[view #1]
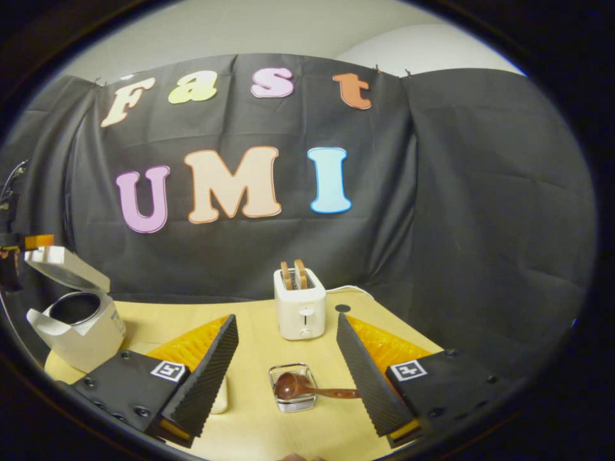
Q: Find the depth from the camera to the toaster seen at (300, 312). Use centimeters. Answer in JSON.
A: {"answer_cm": 47.9}
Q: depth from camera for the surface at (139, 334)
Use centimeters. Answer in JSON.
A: {"answer_cm": 40.1}
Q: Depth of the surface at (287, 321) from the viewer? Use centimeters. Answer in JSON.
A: {"answer_cm": 49.1}
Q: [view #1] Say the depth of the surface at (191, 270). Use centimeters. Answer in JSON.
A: {"answer_cm": 76.7}
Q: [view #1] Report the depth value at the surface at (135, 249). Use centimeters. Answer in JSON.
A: {"answer_cm": 68.1}
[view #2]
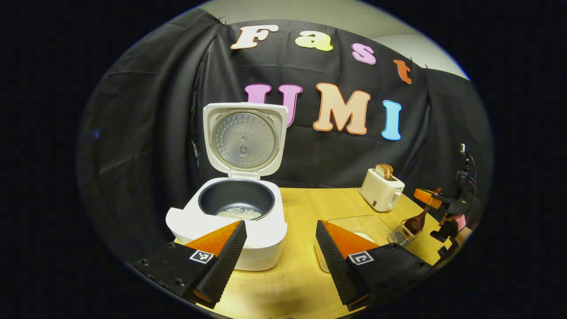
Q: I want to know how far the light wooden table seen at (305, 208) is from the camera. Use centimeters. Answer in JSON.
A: {"answer_cm": 56.9}
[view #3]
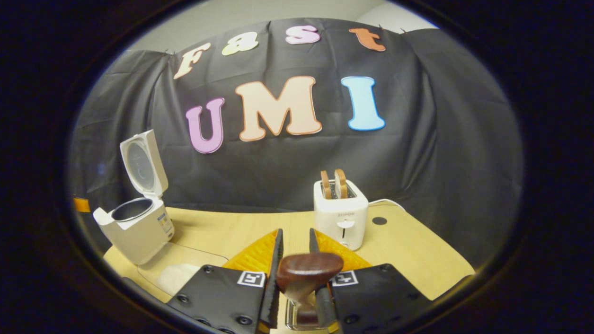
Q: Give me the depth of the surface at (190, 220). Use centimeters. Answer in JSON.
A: {"answer_cm": 51.2}
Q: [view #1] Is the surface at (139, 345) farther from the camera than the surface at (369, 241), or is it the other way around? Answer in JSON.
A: {"answer": "surface at (369, 241)"}
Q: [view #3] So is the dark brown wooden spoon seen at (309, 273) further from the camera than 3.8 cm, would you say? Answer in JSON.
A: {"answer": true}
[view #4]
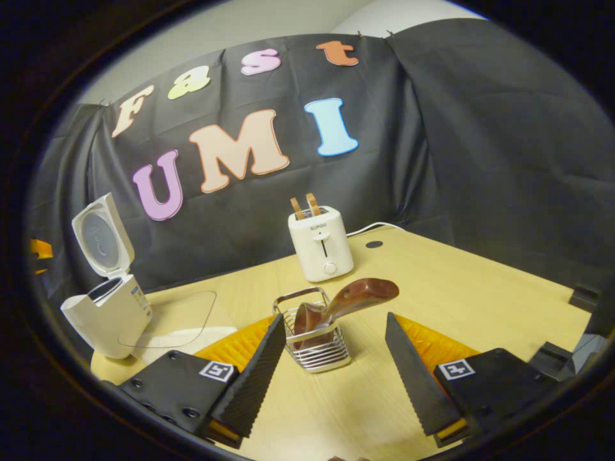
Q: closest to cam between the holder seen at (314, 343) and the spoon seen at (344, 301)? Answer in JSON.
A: {"answer": "spoon"}
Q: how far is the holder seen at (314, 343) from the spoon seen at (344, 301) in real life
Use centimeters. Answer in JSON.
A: {"answer_cm": 9.1}
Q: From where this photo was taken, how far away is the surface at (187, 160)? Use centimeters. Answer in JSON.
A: {"answer_cm": 71.3}
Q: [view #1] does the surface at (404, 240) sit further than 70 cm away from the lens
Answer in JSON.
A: {"answer": true}
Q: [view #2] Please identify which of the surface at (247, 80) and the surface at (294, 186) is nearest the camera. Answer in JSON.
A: {"answer": "surface at (247, 80)"}
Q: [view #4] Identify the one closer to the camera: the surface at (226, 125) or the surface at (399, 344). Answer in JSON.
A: {"answer": "surface at (399, 344)"}
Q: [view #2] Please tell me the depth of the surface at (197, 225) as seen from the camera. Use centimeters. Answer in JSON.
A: {"answer_cm": 18.0}
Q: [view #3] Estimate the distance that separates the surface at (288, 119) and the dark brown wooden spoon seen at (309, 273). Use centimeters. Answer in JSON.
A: {"answer_cm": 65.7}
